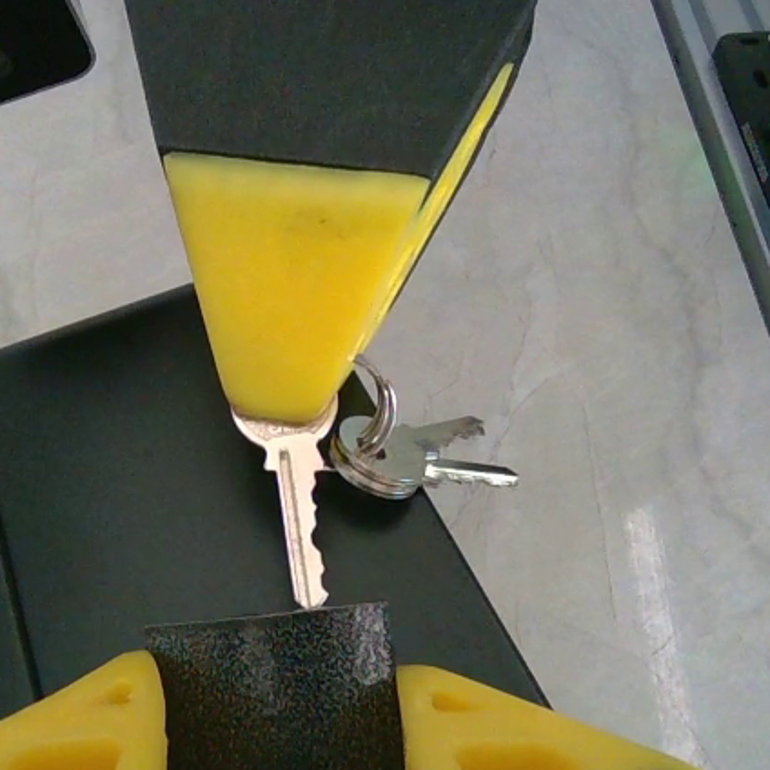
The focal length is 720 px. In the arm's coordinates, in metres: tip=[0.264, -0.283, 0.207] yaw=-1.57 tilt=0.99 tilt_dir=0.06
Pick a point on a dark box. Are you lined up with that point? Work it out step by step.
Dark box: at (115, 489)
Where the gripper would land if lowered straight down: (290, 706)
Offset right in the picture ≈ -0.031 m
Offset up in the picture ≈ 0.038 m
Picture right, in the arm's axes = (cos(yaw), sin(yaw)) = (cos(-1.57), sin(-1.57)) = (0.001, -1.000)
Picture up, in the arm's axes = (-sin(yaw), cos(yaw)) = (1.000, 0.001)
Move = offset right × picture right + offset up × picture up = -0.031 × (0.001, -1.000) + 0.038 × (1.000, 0.001) = (0.038, 0.031) m
Goal = tip + move = (0.264, -0.283) + (0.038, 0.031) = (0.302, -0.252) m
Length of the move = √(0.038² + 0.031²) = 0.049 m
Lined up (within 0.02 m)? 0.049 ≥ 0.02, so no
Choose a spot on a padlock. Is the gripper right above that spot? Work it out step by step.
Padlock: at (275, 723)
Where the gripper would land if lowered straight down: (290, 706)
Offset right in the picture ≈ -0.001 m
Offset up in the picture ≈ -0.004 m
Picture right, in the arm's axes = (cos(yaw), sin(yaw)) = (cos(-1.57), sin(-1.57)) = (0.001, -1.000)
Picture up, in the arm's axes = (-sin(yaw), cos(yaw)) = (1.000, 0.001)
Move = offset right × picture right + offset up × picture up = -0.001 × (0.001, -1.000) + (-0.004) × (1.000, 0.001) = (-0.004, 0.001) m
Goal = tip + move = (0.264, -0.283) + (-0.004, 0.001) = (0.260, -0.282) m
Length of the move = √((-0.004)² + 0.001²) = 0.004 m
Lined up (within 0.02 m)? 0.004 < 0.02, so yes
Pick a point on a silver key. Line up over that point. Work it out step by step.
Silver key: at (298, 527)
Where the gripper would land if lowered straight down: (290, 706)
Offset right in the picture ≈ 0.002 m
Offset up in the picture ≈ 0.025 m
Picture right, in the arm's axes = (cos(yaw), sin(yaw)) = (cos(-1.57), sin(-1.57)) = (0.001, -1.000)
Picture up, in the arm's axes = (-sin(yaw), cos(yaw)) = (1.000, 0.001)
Move = offset right × picture right + offset up × picture up = 0.002 × (0.001, -1.000) + 0.025 × (1.000, 0.001) = (0.025, -0.002) m
Goal = tip + move = (0.264, -0.283) + (0.025, -0.002) = (0.289, -0.285) m
Length of the move = √(0.025² + (-0.002)²) = 0.025 m
Lined up before moving (within 0.02 m)? 0.025 ≥ 0.02, so no
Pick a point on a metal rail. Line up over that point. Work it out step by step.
Metal rail: at (767, 236)
Where the gripper would land if lowered straight down: (290, 706)
Offset right in the picture ≈ 0.232 m
Offset up in the picture ≈ 0.253 m
Picture right, in the arm's axes = (cos(yaw), sin(yaw)) = (cos(-1.57), sin(-1.57)) = (0.001, -1.000)
Picture up, in the arm's axes = (-sin(yaw), cos(yaw)) = (1.000, 0.001)
Move = offset right × picture right + offset up × picture up = 0.232 × (0.001, -1.000) + 0.253 × (1.000, 0.001) = (0.253, -0.232) m
Goal = tip + move = (0.264, -0.283) + (0.253, -0.232) = (0.517, -0.515) m
Length of the move = √(0.253² + (-0.232)²) = 0.343 m
Lined up before moving (within 0.02 m)? 0.343 ≥ 0.02, so no
